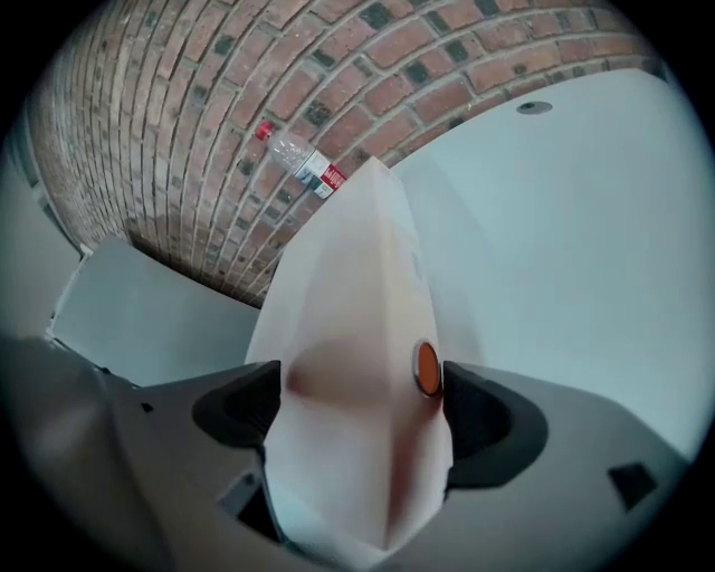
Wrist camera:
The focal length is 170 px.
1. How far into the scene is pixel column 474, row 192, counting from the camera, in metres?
0.151 m
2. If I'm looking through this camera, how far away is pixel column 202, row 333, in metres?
0.541 m
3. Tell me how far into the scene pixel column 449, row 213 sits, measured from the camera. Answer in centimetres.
16.5 cm
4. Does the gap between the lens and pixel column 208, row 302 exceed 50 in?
no
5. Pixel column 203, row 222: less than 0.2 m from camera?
no
